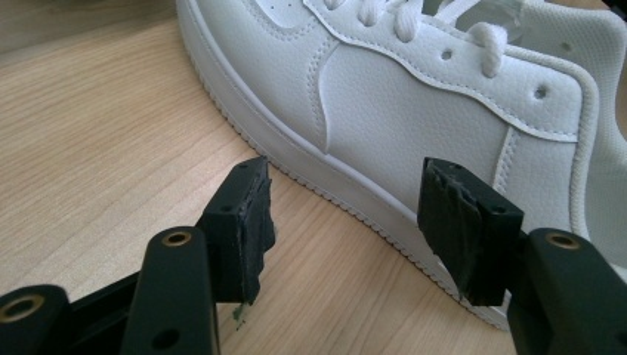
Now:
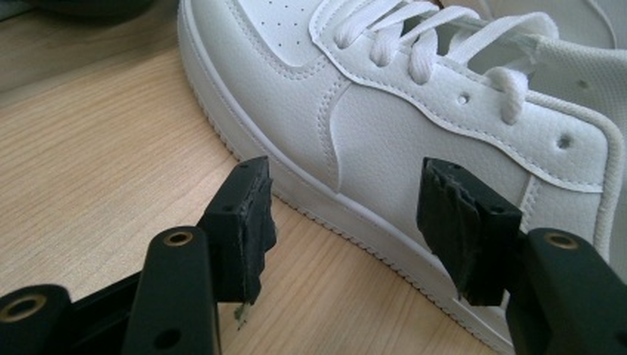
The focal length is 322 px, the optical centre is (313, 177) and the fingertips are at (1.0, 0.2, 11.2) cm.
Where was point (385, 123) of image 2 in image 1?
[372, 82]
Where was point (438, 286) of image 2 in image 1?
[425, 252]
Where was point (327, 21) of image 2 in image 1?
out of view
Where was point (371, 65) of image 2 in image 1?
[359, 25]
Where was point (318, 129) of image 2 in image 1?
[307, 88]
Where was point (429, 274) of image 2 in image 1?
[416, 240]
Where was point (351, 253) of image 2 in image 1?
[341, 219]
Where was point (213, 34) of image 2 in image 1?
out of view
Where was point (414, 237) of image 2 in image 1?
[400, 198]
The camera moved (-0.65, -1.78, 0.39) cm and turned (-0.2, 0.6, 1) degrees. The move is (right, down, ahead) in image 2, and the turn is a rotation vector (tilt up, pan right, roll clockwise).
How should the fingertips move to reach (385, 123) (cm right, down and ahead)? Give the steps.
Match in image 1: (372, 82)
Lens distortion: small
Without the rotation = (372, 82) rotated by (0.2, -0.6, -1) degrees = (367, 80)
Parallax in y = 80 − 123 = -43 px
Pixels from centre = 80 − 177 = -97 px
Depth = (focal length × move down − pixels from centre × move ahead) / parallax = (322 × (-1.78) − (-97) × 0.39) / (-43) = (-573.16 − (-37.83)) / (-43) = -535.33 / (-43) = 12.4 cm
Right of the camera = (x − centre x) × depth / focal length = (385 − 313) × 12.4 / 322 = 2.8 cm
Down from the camera = (y − centre y) × depth / focal length = (123 − 177) × 12.4 / 322 = -2.1 cm
From the fingertips = (right, down, depth) − fingertips = (2.8, -2.1, 12.4) − (1.0, 0.2, 11.2) = (1.8, -2.3, 1.2) cm
Between the fingers? no
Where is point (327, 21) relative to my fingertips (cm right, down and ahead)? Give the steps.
Match in image 1: out of view, so can't triangulate
Estimated depth ≈ 13.1 cm
Right of the camera = (x − centre x) × depth / focal length = (327 − 313) × 13.1 / 322 = 0.6 cm
Down from the camera = (y − centre y) × depth / focal length = (21 − 177) × 13.1 / 322 = -6.3 cm
From the fingertips = (right, down, depth) − fingertips = (0.6, -6.3, 13.1) − (1.0, 0.2, 11.2) = (-0.4, -6.5, 1.9) cm
Between the fingers? no
